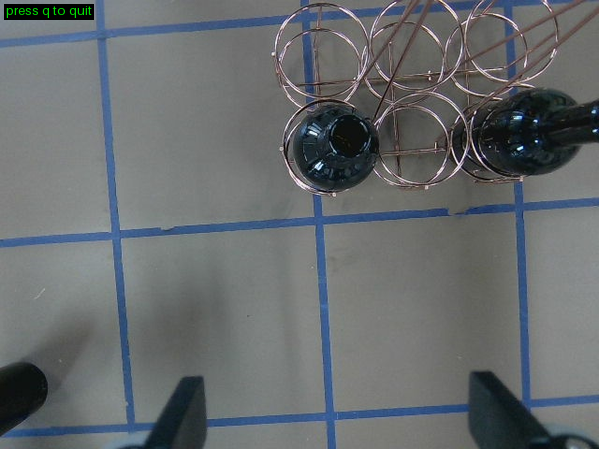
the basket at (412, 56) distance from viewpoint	51 cm
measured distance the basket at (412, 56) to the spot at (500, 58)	10 cm
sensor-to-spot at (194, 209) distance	52 cm
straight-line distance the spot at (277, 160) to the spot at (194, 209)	12 cm
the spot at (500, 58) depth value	51 cm
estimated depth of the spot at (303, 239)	52 cm
